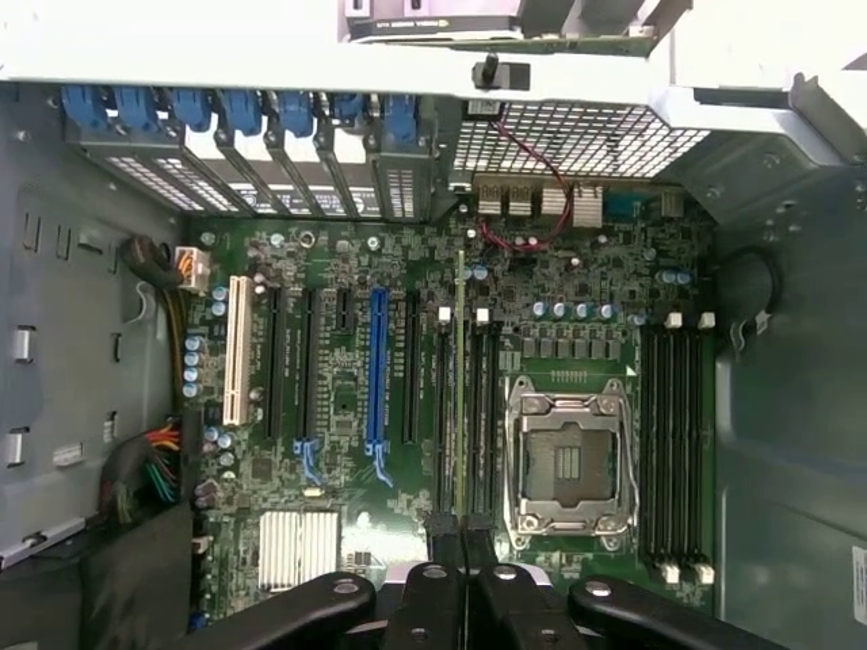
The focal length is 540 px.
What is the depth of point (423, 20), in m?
0.27
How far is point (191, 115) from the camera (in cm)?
20.6
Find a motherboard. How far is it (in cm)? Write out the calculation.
Location: (386, 375)
Opposite edges: (204, 409), (712, 400)
Size in pixels = sqrt((712 - 204)^2 + (409 - 400)^2) = 508 px
True size ≈ 30.7 cm
Depth = focal length * true size / size in pixels = 540 * 30.7 / 508 = 32.6 cm
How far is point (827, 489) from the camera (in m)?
0.24
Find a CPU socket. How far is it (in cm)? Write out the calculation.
Location: (571, 473)
Opposite edges: (571, 394), (571, 534)
Size in pixels = 534 - 394 = 140 px
True size ≈ 8.3 cm
Depth = focal length * true size / size in pixels = 540 * 8.3 / 140 = 32.0 cm
